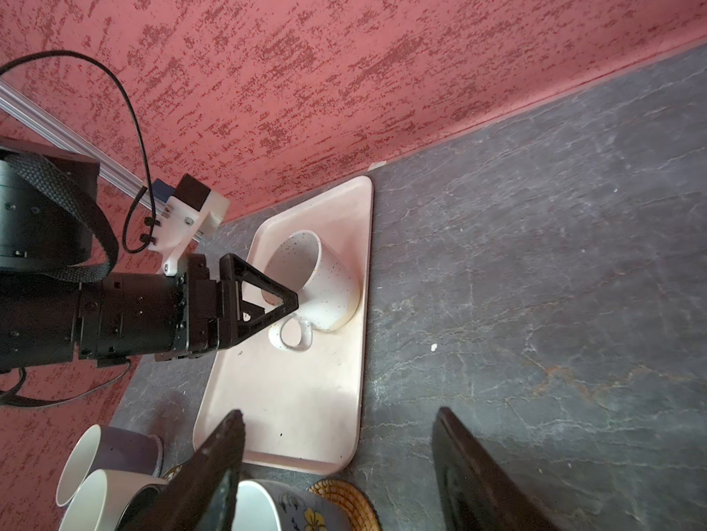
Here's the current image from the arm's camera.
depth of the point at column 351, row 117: 46.1 centimetres.
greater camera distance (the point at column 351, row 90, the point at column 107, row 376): The point at column 107, row 376.
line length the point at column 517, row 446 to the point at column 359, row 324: 17.9 centimetres.
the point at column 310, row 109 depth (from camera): 46.0 centimetres.
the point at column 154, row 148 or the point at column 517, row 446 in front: The point at column 517, row 446.
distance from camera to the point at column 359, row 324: 35.6 centimetres.
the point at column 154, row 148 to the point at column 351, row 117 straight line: 43.9 centimetres.
